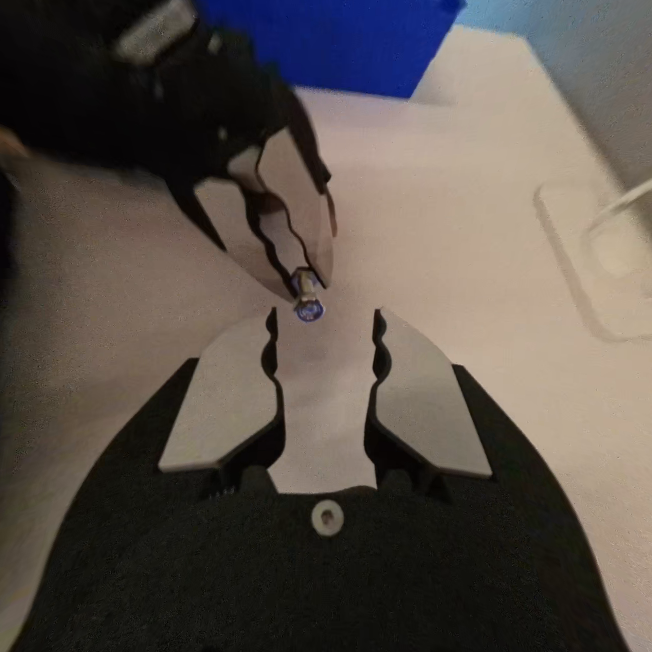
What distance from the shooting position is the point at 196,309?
226 mm

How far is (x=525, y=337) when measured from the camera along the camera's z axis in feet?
0.980

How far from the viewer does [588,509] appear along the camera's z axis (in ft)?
0.837

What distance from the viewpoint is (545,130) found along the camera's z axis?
1.435ft

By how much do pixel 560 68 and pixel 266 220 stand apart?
0.635m

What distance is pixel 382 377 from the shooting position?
85 millimetres

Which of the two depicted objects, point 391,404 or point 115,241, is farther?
point 115,241

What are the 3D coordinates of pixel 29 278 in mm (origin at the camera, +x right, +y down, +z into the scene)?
(-223, -35, 206)

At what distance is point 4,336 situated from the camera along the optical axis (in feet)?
0.623

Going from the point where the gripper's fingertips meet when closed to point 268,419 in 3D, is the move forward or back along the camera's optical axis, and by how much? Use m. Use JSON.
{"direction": "back", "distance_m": 0.073}

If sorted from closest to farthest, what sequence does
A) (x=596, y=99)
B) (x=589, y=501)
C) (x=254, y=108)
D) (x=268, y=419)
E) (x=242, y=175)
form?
(x=268, y=419) < (x=254, y=108) < (x=242, y=175) < (x=589, y=501) < (x=596, y=99)

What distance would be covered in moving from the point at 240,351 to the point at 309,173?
0.119 metres

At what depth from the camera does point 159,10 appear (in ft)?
0.379

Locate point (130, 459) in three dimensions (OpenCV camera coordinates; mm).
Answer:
(-44, 30, 61)

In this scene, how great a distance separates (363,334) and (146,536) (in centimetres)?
22.0

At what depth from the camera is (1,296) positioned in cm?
19.8

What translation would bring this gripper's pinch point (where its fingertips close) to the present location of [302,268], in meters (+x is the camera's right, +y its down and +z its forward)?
(-0.015, -0.027, 0.034)

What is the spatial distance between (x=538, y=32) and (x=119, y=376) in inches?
33.85

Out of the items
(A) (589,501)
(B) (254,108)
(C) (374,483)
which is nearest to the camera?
(B) (254,108)

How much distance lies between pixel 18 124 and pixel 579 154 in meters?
0.701

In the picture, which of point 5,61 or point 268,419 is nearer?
point 268,419

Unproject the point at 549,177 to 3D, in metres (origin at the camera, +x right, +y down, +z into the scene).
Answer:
(0.328, -0.217, 0.401)

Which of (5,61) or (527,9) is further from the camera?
(527,9)

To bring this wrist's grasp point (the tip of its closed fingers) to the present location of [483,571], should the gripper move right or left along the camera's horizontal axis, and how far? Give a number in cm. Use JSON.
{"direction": "right", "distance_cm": 2.5}

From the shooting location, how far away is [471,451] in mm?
63

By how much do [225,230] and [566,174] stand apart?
0.518 metres

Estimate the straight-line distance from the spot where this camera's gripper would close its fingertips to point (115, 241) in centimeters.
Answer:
20.5
